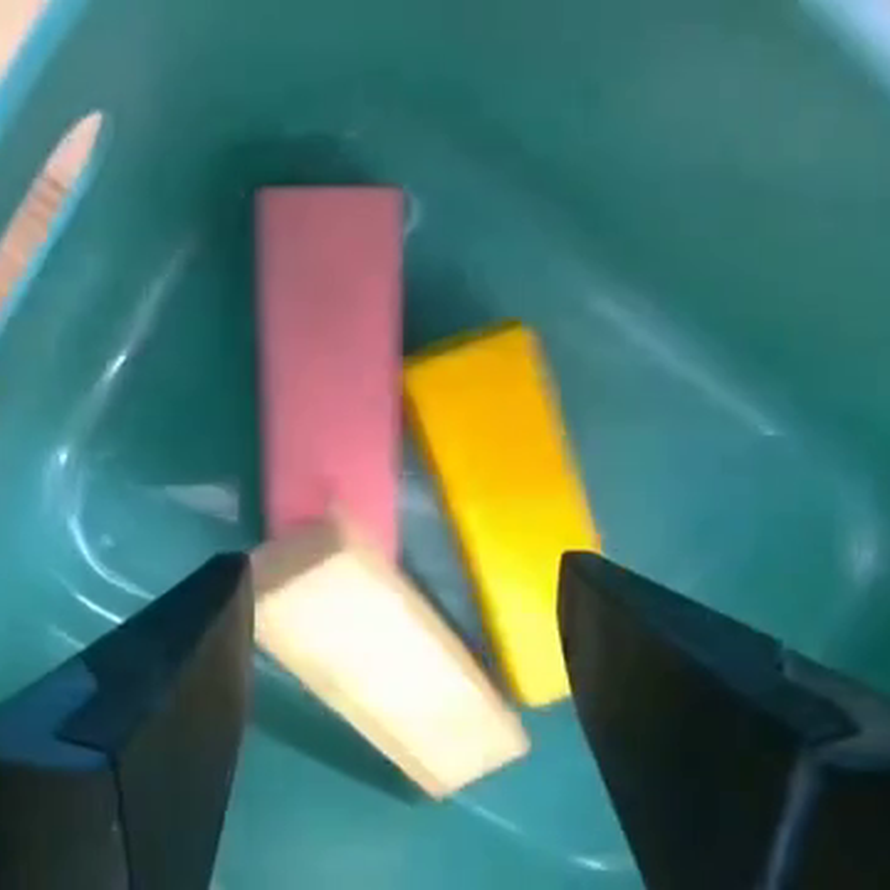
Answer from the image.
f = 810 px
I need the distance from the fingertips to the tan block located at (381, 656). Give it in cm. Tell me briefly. Close to 3.4 centimetres.
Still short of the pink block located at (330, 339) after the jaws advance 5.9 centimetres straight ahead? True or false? False.
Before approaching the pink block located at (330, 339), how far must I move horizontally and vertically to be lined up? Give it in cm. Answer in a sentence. Slide 1.2 centimetres left and 2.6 centimetres up.
